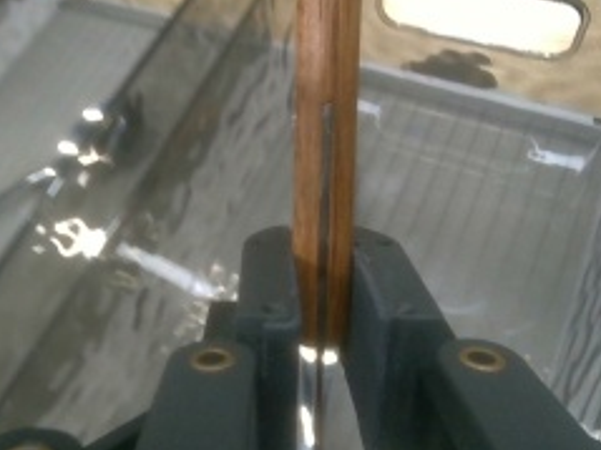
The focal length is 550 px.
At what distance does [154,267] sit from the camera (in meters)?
0.206

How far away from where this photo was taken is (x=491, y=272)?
0.235 m

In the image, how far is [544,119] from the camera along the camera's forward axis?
266 millimetres

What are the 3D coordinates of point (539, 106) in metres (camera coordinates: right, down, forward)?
(0.113, -0.056, 0.267)

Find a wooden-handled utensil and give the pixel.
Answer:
[328,109]

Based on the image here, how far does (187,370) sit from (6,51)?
1.083ft

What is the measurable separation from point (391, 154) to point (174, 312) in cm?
12.6

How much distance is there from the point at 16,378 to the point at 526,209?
0.697 feet

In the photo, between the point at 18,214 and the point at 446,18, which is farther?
the point at 18,214

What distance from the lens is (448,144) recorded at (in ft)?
0.877

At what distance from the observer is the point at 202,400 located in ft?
0.200

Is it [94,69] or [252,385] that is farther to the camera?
[94,69]

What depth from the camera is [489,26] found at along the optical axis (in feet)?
0.793

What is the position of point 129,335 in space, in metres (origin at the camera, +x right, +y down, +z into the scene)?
(-0.065, 0.042, 0.204)

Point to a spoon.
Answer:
(51, 177)

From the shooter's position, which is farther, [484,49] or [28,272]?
[484,49]

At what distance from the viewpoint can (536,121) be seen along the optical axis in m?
0.266

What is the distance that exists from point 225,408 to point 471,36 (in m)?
0.233

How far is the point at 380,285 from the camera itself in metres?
0.083
